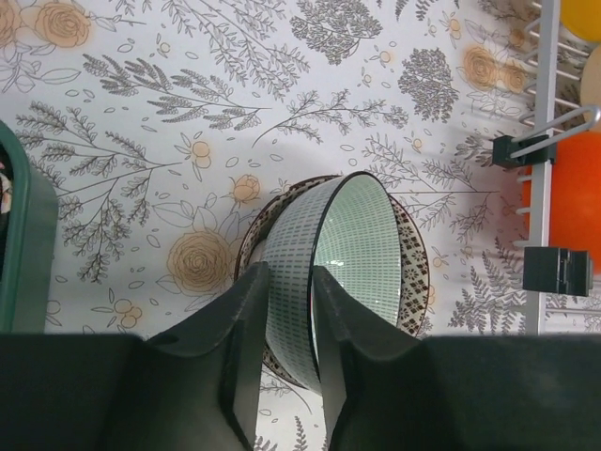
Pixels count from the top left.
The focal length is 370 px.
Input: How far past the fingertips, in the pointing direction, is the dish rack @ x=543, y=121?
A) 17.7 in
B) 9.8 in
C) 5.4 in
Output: C)
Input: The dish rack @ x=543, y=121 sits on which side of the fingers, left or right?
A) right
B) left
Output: A)
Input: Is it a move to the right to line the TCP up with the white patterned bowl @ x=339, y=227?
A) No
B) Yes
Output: B)
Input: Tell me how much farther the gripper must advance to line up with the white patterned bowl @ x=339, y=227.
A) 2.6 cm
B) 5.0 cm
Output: B)
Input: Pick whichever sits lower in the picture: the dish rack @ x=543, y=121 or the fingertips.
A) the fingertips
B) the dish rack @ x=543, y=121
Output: A)
